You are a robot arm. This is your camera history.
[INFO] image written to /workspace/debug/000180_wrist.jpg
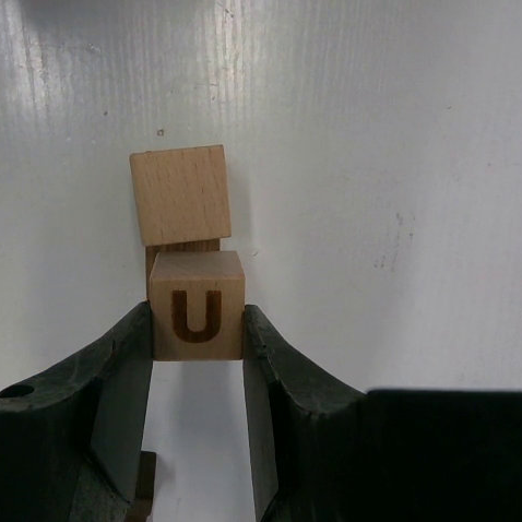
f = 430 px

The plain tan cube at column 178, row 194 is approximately 2.9 cm in width.
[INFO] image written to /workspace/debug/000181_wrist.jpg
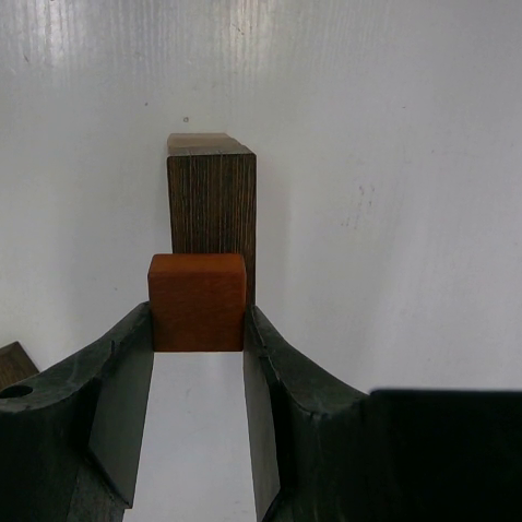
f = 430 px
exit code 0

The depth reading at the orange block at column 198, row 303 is 12.9 cm.
